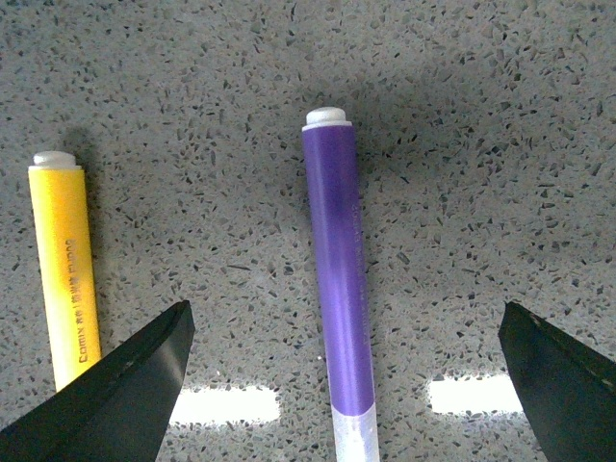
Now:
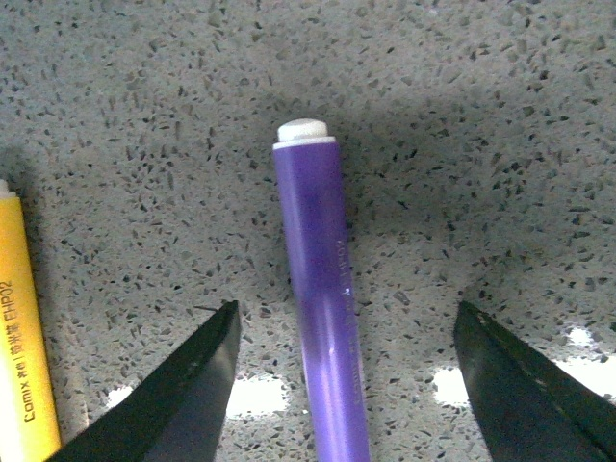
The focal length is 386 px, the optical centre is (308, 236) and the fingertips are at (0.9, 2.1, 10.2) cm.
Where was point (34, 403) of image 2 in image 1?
[87, 347]
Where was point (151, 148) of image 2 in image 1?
[198, 131]
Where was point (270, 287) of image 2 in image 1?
[294, 248]
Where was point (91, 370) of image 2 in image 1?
[134, 322]
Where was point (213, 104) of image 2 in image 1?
[252, 95]
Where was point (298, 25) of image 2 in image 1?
[324, 33]
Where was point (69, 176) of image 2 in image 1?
[127, 153]
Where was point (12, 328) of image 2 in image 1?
[73, 280]
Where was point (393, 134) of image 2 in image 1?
[398, 122]
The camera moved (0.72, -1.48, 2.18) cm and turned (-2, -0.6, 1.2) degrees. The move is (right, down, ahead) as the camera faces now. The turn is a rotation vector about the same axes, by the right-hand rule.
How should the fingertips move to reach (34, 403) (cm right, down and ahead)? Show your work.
In image 1: (87, 347)
Lens distortion: small
Without the rotation = (87, 347) rotated by (2, 0.6, -1.2) degrees = (97, 336)
Disparity in y = 336 − 403 = -67 px
Pixels from centre = 336 − 236 = 100 px
Depth = (focal length × move down − pixels from centre × move ahead) ÷ disparity = (386 × (-1.48) − 100 × 2.18) ÷ (-67) = (-571.28 − 218) ÷ (-67) = -789.28 ÷ (-67) = 11.8 cm
Right of the camera ≈ -8.5 cm
Down from the camera ≈ 5.2 cm
From the fingertips = (right, down, depth) − fingertips = (-8.5, 5.2, 11.8) − (0.9, 2.1, 10.2) = (-9.4, 3.1, 1.6) cm
Would closing now pinch that exact spot? no
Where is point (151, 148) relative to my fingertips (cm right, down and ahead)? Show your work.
In image 1: (198, 131)
Lens distortion: small
Without the rotation = (198, 131) rotated by (2, 0.6, -1.2) degrees = (199, 119)
Disparity in x = 199 − 151 = 48 px
Pixels from centre = 199 − 308 = -109 px
Depth = (focal length × move right − pixels from centre × move ahead) ÷ disparity = (386 × 0.72 − (-109) × 2.18) ÷ 48 = (277.92 − (-237.62)) ÷ 48 = 515.54 ÷ 48 = 10.7 cm
Right of the camera = (x − centre x) × depth ÷ focal length = (151 − 308) × 10.7 ÷ 386 = -4.4 cm
Down from the camera = (y − centre y) × depth ÷ focal length = (148 − 236) × 10.7 ÷ 386 = -2.4 cm
From the fingertips = (right, down, depth) − fingertips = (-4.4, -2.4, 10.7) − (0.9, 2.1, 10.2) = (-5.3, -4.5, 0.5) cm
Would closing now pinch that exact spot? no
